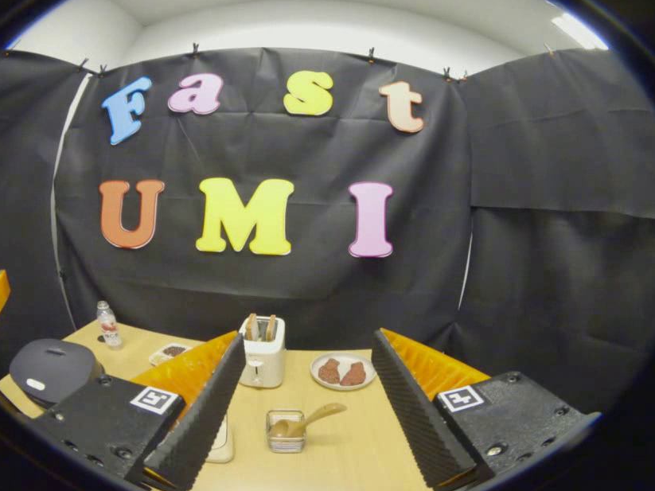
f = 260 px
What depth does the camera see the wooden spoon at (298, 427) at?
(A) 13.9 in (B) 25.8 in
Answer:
(A) 13.9 in
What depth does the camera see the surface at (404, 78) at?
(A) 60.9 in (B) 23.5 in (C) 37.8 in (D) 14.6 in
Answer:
(C) 37.8 in
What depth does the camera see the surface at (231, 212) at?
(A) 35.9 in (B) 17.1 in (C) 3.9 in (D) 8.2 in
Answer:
(A) 35.9 in
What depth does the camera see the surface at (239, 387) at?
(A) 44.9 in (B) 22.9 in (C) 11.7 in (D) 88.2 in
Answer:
(B) 22.9 in
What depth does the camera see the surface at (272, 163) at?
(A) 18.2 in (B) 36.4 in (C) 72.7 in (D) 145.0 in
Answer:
(B) 36.4 in
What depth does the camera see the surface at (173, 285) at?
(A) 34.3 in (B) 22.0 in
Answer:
(A) 34.3 in
